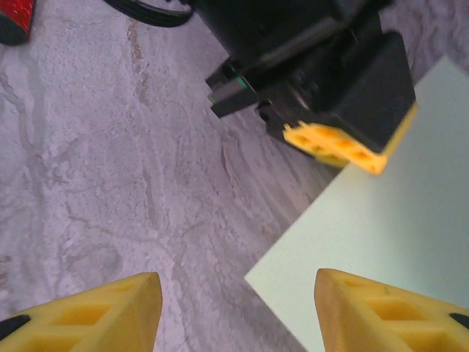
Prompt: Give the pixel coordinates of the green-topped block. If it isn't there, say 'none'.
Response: none

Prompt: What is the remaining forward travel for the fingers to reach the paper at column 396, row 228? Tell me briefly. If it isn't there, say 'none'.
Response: I'd say 6.9 cm.

